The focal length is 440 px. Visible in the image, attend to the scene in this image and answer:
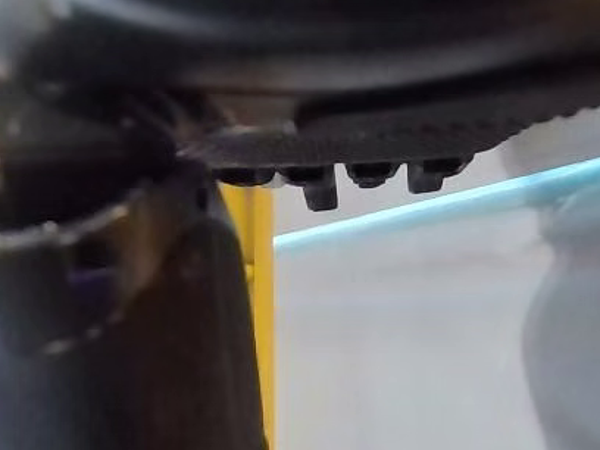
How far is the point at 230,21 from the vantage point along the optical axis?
0.048 metres

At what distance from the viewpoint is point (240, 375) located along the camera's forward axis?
66mm

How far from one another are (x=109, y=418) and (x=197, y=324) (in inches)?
0.60

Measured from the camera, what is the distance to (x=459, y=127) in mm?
63

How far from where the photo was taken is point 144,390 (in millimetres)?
50

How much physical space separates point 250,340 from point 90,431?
29 millimetres

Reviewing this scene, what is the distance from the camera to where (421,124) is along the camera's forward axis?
61 mm

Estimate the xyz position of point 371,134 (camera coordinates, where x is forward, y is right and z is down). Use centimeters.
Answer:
(6.3, 1.0, -1.2)

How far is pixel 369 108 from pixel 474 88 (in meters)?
0.013

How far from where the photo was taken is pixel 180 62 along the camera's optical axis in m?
0.050

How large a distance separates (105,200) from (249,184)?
55mm

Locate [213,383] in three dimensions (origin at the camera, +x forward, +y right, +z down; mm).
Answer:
(59, -12, 22)

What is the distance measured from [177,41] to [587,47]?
46mm

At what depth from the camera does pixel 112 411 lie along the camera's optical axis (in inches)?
1.85

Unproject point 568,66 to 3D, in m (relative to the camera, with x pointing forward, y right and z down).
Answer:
(0.055, 0.032, -0.019)

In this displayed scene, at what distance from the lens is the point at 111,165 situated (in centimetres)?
5.2

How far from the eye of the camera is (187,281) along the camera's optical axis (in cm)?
5.7

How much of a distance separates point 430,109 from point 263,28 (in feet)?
0.075
